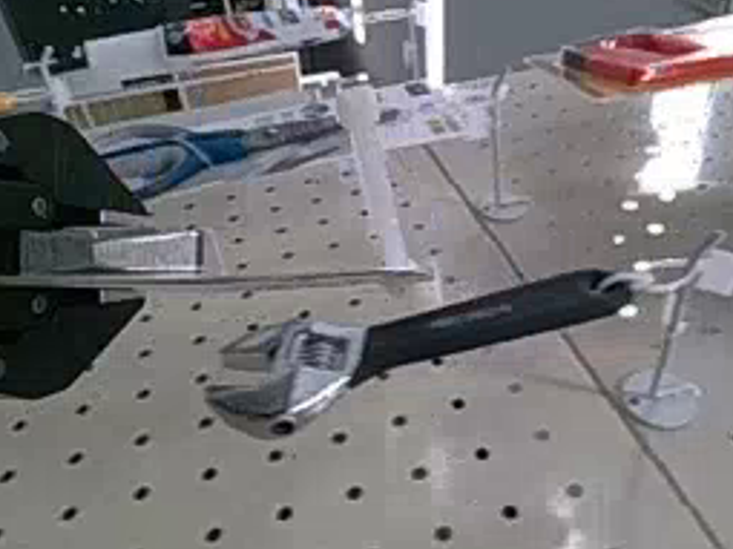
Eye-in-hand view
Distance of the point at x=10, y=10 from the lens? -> About 427.6cm from the camera.
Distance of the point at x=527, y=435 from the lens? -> About 28.0cm from the camera.
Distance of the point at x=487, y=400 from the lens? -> About 29.7cm from the camera.
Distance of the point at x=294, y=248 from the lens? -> About 40.4cm from the camera.
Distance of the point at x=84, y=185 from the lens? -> About 12.5cm from the camera.
